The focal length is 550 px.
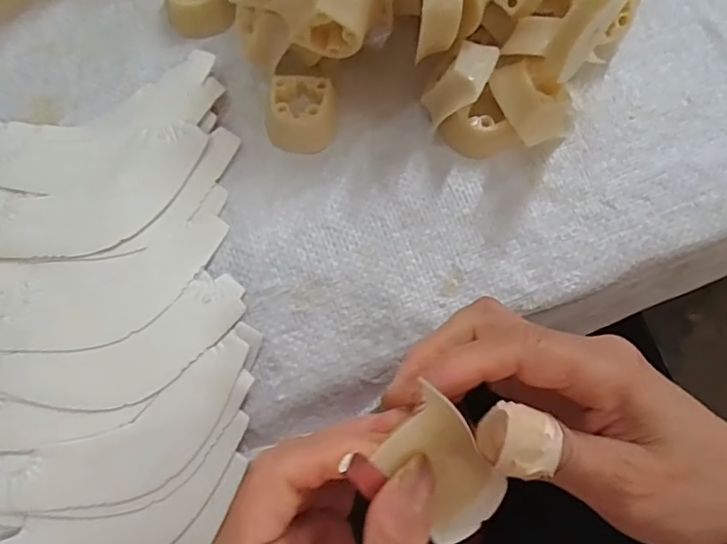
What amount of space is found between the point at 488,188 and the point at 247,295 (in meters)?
0.133

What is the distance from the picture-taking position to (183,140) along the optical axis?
0.284 metres

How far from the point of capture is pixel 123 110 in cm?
29.8

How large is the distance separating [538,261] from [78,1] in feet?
0.986

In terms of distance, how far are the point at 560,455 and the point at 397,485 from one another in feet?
0.171

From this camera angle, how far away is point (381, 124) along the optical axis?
0.972ft

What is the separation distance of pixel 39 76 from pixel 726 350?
41.11 inches

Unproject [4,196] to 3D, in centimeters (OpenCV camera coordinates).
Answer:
(-18.3, -3.9, 28.2)

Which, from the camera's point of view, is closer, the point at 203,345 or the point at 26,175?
the point at 203,345

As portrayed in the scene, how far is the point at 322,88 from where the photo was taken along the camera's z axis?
28.9 cm

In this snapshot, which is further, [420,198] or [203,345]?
[420,198]

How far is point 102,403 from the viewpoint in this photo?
0.248 metres

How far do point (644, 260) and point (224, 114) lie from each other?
0.228m

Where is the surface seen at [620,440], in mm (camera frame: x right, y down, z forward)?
(83, 54, 179)

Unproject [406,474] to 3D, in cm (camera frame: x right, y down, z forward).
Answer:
(1.4, 6.3, 17.3)

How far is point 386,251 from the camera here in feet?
0.904

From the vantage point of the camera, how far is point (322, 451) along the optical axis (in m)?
0.172

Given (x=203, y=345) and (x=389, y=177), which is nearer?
(x=203, y=345)

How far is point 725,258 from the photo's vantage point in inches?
12.45

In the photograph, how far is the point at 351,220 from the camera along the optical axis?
0.281m

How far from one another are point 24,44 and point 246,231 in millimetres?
177
